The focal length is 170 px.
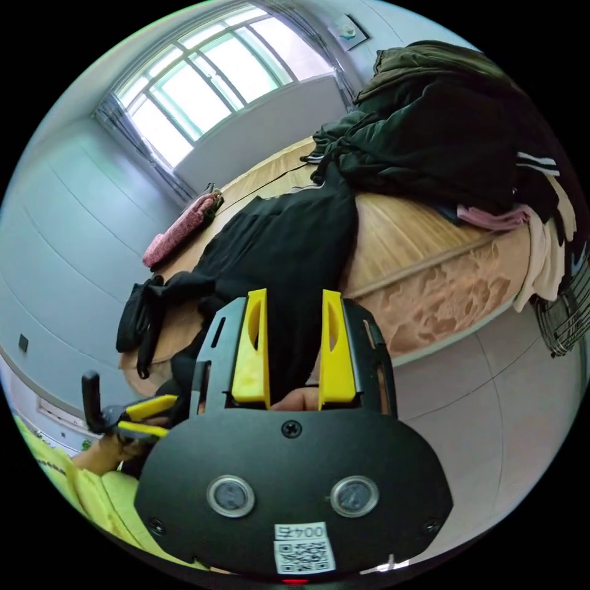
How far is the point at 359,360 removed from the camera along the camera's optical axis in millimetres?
71

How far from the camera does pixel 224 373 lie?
65 mm

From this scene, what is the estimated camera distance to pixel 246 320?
90mm

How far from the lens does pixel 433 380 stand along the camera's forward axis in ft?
1.405

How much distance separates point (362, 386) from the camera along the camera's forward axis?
0.062 meters

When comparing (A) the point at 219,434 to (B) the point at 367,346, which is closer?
(A) the point at 219,434

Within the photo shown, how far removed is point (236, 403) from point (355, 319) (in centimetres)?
7.2

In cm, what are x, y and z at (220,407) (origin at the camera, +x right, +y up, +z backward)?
(-2.9, -4.1, -5.4)

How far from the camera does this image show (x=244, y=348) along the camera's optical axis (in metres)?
0.076

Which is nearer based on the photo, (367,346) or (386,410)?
(386,410)

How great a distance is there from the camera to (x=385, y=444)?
0.125 feet

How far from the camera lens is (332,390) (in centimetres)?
6.2

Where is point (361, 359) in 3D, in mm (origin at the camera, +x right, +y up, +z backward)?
(29, -27, -72)

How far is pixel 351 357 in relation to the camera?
0.239 ft

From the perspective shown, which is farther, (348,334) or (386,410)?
(348,334)

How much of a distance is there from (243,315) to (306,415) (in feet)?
0.204

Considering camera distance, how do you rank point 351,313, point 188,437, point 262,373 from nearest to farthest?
point 188,437
point 262,373
point 351,313

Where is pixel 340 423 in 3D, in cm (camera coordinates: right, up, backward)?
(1.4, -3.9, -4.5)

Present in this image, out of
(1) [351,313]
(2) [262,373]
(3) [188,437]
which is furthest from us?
(1) [351,313]

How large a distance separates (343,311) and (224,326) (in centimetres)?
6.7

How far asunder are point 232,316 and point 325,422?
7.1cm
